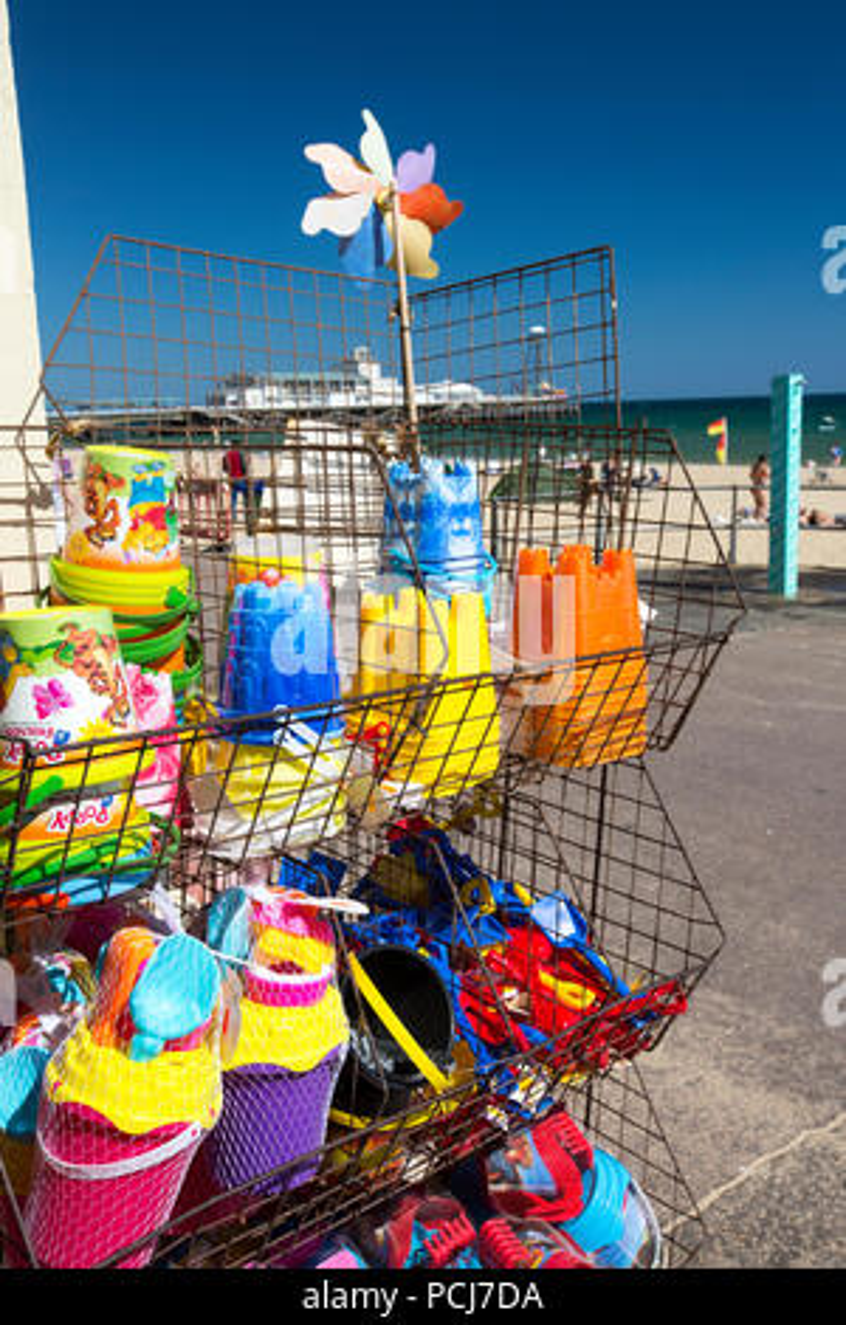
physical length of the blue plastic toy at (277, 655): 0.5ft
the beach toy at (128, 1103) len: 1.0ft
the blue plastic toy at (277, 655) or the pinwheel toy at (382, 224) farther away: The pinwheel toy
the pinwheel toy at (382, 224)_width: 0.7ft
